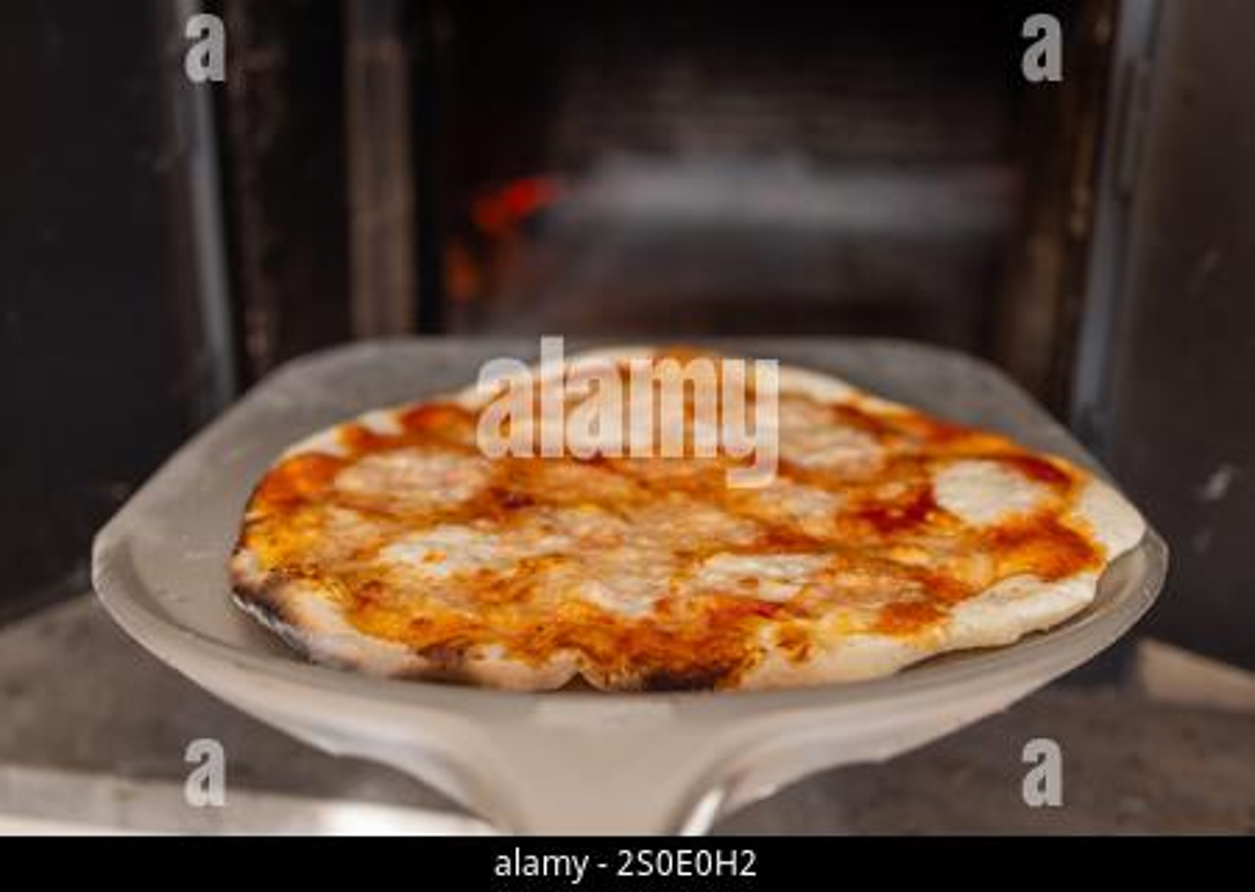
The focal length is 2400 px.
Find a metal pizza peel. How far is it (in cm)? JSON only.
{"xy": [561, 731], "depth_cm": 65.5}
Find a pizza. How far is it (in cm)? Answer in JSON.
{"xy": [673, 550], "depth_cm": 77.6}
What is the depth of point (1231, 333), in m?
0.956
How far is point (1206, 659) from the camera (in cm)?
99.6
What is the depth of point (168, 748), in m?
0.983
